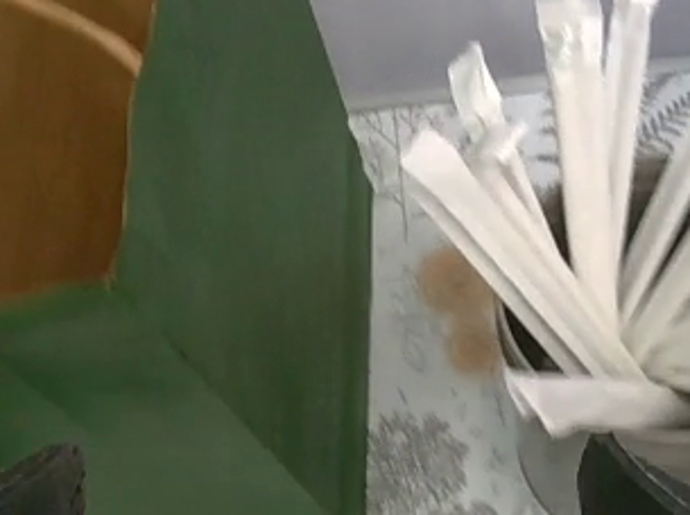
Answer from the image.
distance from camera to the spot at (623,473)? 12.7 cm
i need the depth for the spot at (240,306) 26.7 cm
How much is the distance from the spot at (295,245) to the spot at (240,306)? 7.0 cm
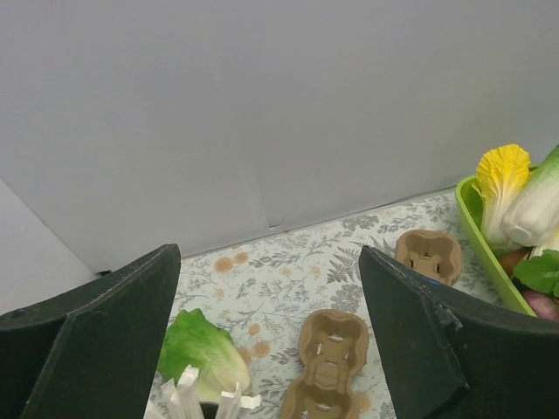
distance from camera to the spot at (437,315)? 8.1 cm
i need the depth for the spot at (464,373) 7.0 cm
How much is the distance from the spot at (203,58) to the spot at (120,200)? 30.5 cm
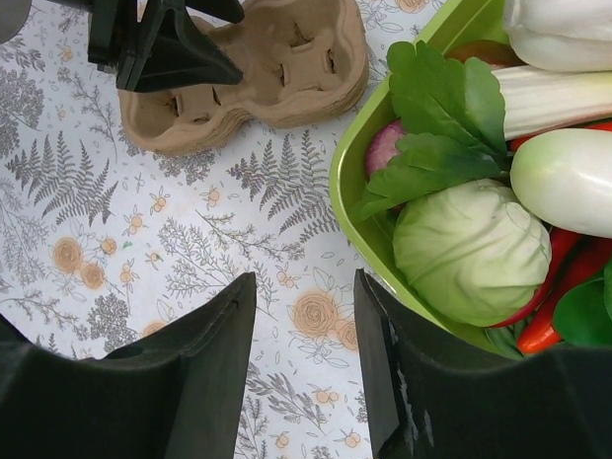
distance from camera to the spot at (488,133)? 21.8 cm
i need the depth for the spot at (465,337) 27.1 cm
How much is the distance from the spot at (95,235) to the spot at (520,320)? 41.8 cm
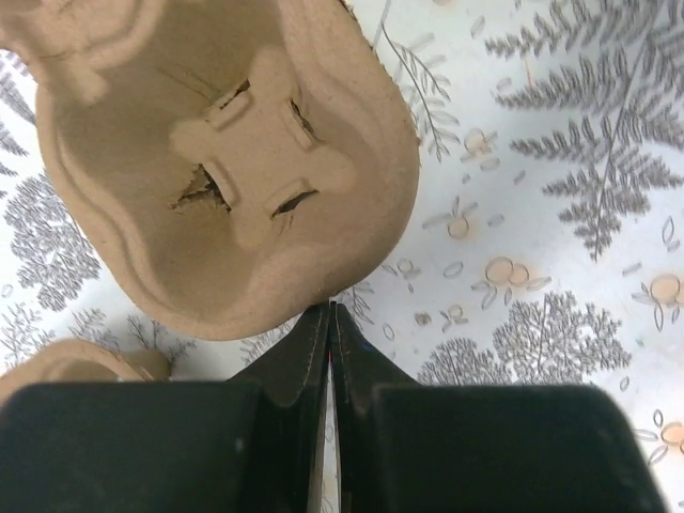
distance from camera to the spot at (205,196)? 16.2 cm
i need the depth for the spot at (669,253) 15.4 cm
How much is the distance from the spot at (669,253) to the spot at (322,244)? 13.3 cm
